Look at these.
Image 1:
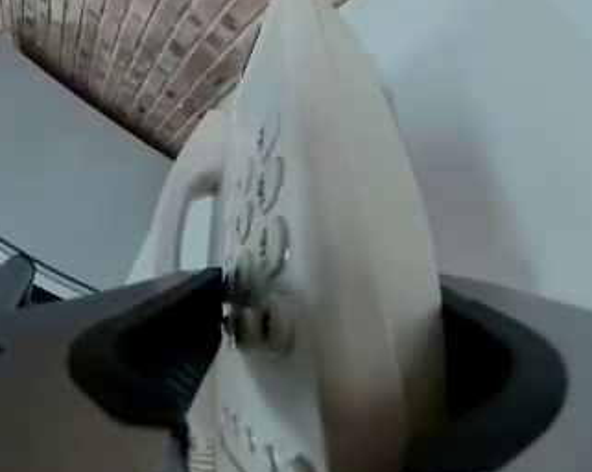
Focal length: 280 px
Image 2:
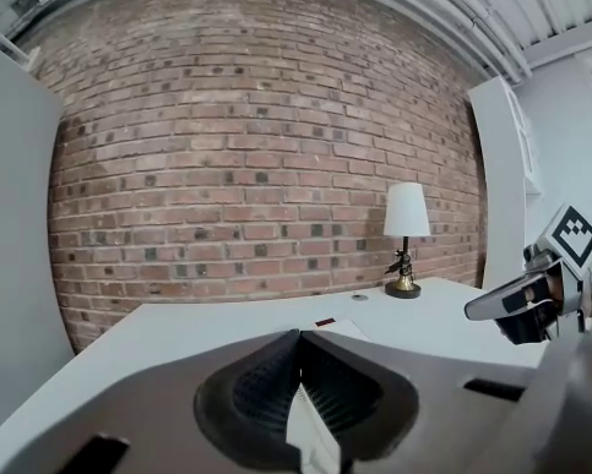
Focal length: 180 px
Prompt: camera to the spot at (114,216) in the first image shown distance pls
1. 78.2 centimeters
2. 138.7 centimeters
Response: 1.

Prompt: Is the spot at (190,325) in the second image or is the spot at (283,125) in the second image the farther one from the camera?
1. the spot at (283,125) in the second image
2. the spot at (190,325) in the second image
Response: 1.

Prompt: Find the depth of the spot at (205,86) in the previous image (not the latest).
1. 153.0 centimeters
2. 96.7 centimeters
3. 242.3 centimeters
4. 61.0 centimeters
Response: 4.

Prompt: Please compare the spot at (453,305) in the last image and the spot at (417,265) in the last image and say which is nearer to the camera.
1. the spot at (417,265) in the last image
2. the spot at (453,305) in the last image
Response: 2.

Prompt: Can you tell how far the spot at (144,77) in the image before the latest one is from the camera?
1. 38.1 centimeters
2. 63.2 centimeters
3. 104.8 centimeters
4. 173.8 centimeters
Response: 2.

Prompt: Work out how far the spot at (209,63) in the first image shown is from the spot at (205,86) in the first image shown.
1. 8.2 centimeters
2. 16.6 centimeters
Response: 1.

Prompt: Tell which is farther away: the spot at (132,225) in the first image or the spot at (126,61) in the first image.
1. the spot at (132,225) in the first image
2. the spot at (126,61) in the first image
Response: 1.

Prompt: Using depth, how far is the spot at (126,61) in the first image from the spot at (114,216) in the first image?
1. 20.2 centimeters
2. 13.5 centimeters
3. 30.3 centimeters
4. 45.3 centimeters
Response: 4.

